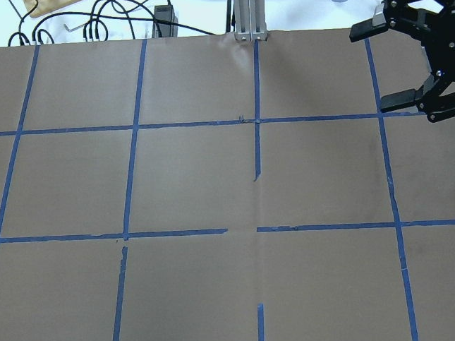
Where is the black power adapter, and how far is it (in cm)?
(165, 23), 118.1 cm
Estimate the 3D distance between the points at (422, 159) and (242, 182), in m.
0.342
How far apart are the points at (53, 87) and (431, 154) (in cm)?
78.3
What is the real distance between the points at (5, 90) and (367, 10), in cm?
85.2
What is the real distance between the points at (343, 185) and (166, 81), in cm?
43.6
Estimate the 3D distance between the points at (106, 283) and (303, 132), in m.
0.468
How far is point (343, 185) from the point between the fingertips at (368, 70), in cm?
40.4
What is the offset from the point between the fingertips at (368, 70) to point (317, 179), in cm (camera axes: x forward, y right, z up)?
40.0, 0.3, -6.7
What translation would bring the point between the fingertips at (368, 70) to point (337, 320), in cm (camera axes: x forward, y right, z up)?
28.8, 2.0, -31.1
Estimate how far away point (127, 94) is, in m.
1.032
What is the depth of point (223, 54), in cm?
105.5
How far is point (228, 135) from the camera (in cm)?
97.5
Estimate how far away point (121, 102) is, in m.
1.027
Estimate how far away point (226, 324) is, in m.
0.814
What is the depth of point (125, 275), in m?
0.862
